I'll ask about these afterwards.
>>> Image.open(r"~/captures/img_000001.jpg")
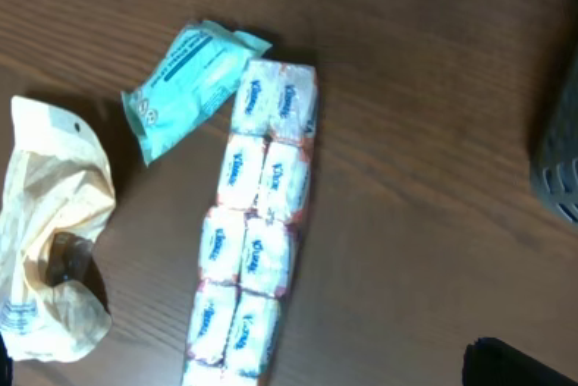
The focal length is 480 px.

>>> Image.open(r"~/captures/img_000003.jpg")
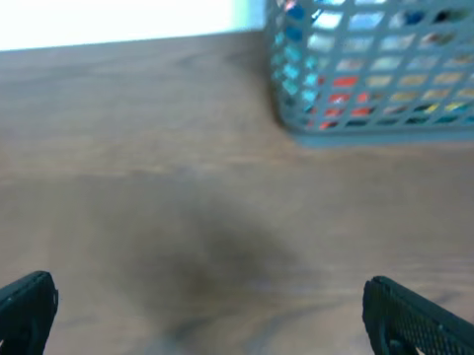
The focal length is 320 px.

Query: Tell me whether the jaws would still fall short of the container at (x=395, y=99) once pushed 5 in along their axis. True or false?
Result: true
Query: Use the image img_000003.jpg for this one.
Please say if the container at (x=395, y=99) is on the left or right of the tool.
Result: right
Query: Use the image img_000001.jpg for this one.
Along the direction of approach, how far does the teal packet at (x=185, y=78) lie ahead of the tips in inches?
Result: 11.7 in
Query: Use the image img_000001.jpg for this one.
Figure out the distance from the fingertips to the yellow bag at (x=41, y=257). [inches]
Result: 12.4 in
